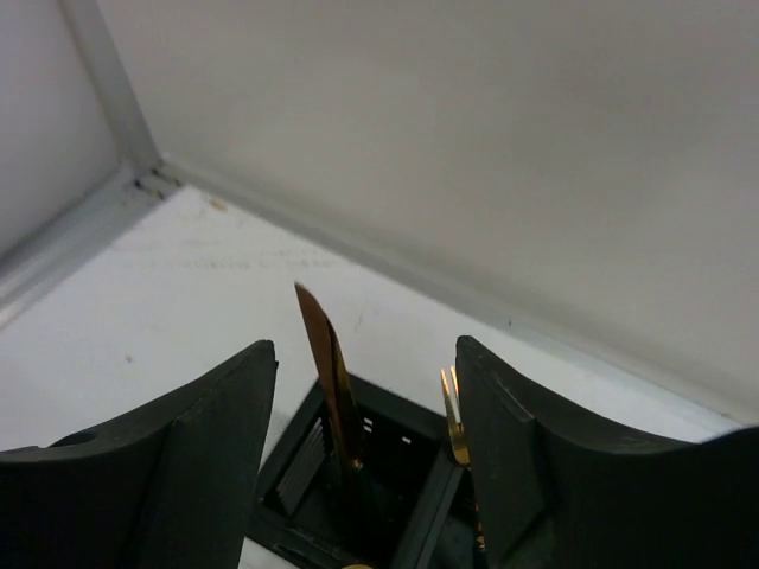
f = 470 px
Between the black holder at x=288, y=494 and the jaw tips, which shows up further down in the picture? The black holder at x=288, y=494 is further down in the picture.
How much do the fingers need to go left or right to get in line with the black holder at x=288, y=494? About 2.0 inches left, I think.
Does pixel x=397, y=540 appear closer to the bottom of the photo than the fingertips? Yes.
